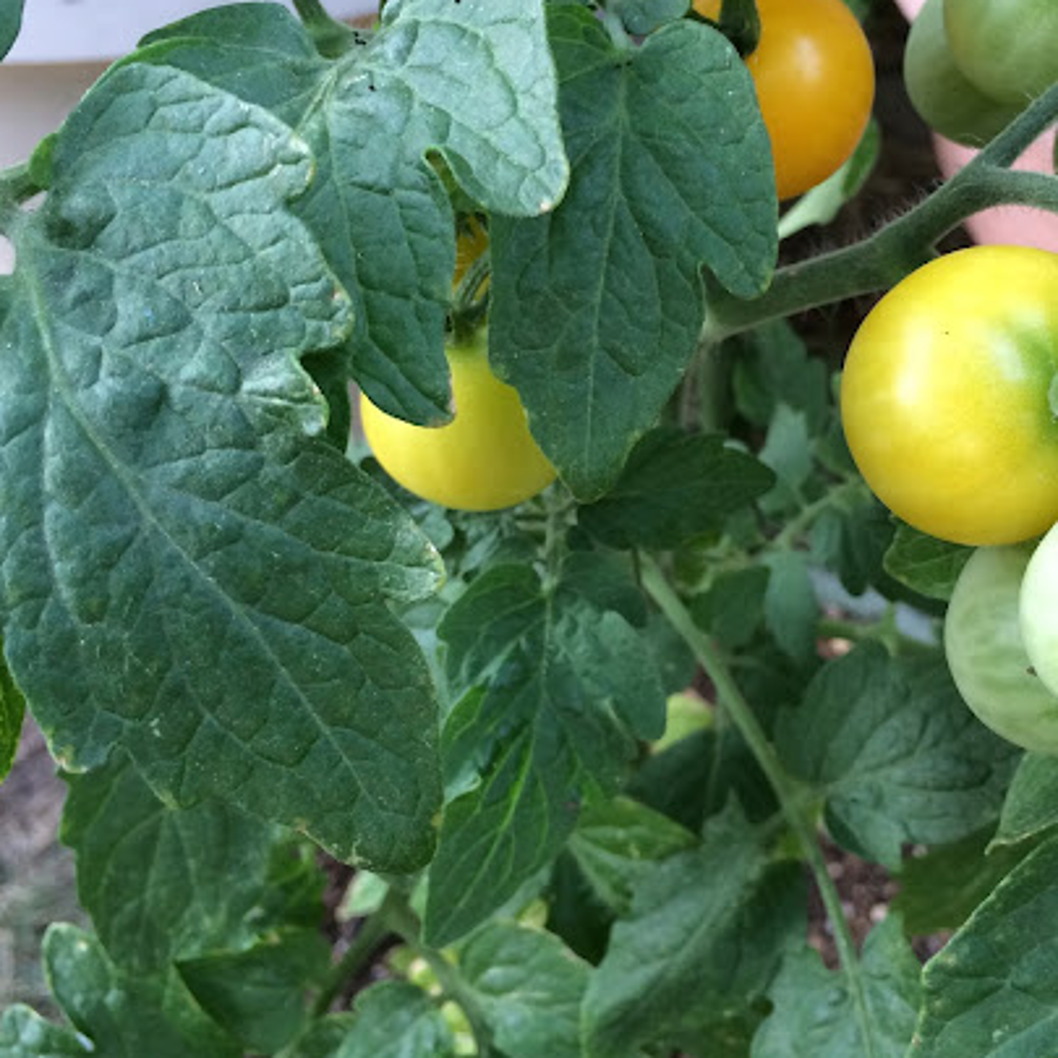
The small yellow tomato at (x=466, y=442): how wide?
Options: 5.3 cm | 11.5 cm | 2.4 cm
2.4 cm

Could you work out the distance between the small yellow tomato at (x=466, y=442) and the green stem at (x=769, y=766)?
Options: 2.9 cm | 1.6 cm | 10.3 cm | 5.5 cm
10.3 cm

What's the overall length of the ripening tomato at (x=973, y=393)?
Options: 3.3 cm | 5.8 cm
3.3 cm

